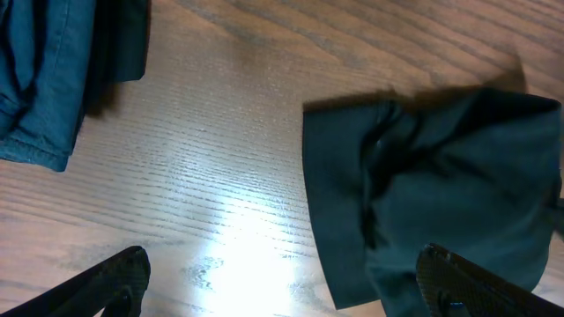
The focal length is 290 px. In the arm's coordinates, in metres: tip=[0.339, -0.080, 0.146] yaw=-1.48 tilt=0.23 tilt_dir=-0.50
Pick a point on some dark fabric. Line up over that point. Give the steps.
Dark fabric: pixel (439, 176)
Spot straight below the gripper: (259, 150)
Gap right in the image: about 0.136 m
Gap up in the image: about -0.012 m
Image right, in the arm's axes = (cos(yaw), sin(yaw)) = (cos(-1.48), sin(-1.48)) = (0.091, -0.996)
Image up, in the arm's axes = (-sin(yaw), cos(yaw)) = (0.996, 0.091)
Move = gap right * image right + gap up * image up = 0.136 * (0.091, -0.996) + (-0.012) * (0.996, 0.091) = (0.000, -0.137) m
Goal = tip + move = (0.339, -0.080) + (0.000, -0.137) = (0.339, -0.217) m
Length of the move = sqrt(0.000^2 + (-0.137)^2) = 0.137 m
Lined up before moving (within 0.02 m)? 0.137 >= 0.02, so no
